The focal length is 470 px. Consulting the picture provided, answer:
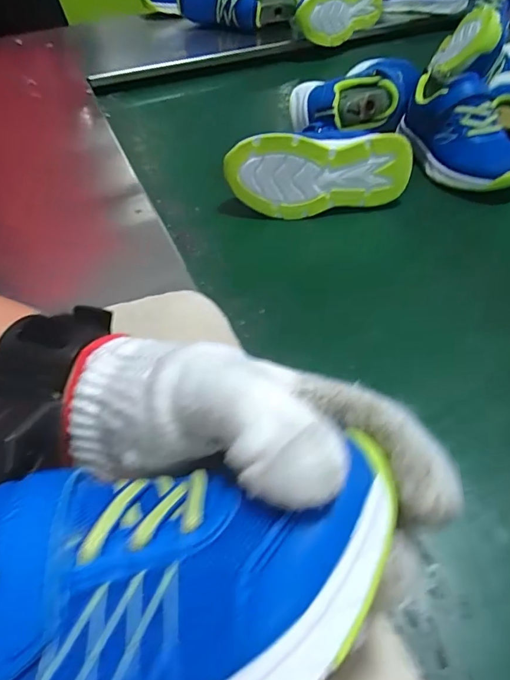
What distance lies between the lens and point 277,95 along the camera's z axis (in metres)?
0.641

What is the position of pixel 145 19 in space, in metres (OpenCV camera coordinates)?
(-0.182, -0.535, 0.780)

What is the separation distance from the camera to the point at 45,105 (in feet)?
2.070

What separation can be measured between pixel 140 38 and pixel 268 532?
2.904 feet

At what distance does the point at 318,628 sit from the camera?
0.116 meters

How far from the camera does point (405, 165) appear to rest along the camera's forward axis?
416mm

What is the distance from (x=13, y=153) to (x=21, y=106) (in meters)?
0.090

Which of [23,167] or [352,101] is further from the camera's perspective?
[23,167]

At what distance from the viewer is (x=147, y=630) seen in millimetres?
120

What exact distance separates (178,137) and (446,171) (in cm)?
40.8

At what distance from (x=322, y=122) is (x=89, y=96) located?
34.2 cm

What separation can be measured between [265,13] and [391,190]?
0.443 meters

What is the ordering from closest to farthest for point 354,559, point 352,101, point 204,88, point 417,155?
point 354,559, point 352,101, point 417,155, point 204,88

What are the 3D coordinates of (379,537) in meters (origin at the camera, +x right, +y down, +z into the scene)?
(0.033, 0.053, 0.128)

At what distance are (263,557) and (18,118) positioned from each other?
28.82 inches

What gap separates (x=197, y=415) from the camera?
15.2 cm

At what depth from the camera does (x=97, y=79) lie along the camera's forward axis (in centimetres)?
62.0

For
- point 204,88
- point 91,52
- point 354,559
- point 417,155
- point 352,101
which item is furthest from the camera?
point 91,52

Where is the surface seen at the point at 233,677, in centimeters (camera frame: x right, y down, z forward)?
(-0.5, 8.0, 11.5)

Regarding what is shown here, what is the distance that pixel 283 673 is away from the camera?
114 millimetres

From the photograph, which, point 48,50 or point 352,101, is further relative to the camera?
point 48,50

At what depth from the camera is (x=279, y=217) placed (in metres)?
0.437

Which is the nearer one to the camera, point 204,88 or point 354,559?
point 354,559
